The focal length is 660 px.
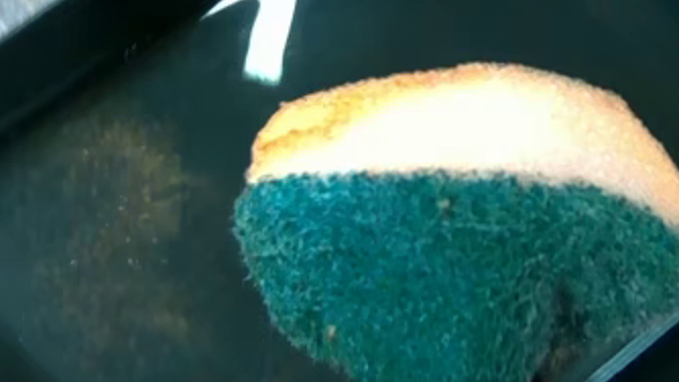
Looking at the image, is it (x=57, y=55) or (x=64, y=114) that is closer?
(x=57, y=55)

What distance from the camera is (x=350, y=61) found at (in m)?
0.210

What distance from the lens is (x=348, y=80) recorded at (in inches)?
8.27

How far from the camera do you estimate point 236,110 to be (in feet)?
0.693

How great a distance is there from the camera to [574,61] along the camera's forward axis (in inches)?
8.14

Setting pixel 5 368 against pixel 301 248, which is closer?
pixel 301 248

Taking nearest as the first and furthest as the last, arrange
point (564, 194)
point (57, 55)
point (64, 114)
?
point (564, 194)
point (57, 55)
point (64, 114)

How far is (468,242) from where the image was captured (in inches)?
2.62

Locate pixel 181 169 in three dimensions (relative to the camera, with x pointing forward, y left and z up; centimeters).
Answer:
(21.2, 4.7, 0.7)

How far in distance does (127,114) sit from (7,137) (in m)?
0.035

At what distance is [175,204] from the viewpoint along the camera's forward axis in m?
0.213

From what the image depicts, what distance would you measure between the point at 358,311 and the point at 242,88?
15.0cm

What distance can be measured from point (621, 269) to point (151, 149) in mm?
168

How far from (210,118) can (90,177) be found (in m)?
0.039

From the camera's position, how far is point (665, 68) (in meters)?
0.205

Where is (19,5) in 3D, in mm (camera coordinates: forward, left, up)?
(215, 97, 58)

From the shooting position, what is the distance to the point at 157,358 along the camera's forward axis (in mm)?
217

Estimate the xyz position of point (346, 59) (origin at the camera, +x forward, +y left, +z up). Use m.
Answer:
(0.210, -0.003, 0.042)

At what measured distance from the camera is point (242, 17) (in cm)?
21.1

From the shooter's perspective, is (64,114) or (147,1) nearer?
(147,1)

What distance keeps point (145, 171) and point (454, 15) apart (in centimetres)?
10.7

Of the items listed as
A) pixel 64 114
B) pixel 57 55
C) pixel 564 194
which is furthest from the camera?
pixel 64 114

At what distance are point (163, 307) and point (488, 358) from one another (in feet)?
0.533
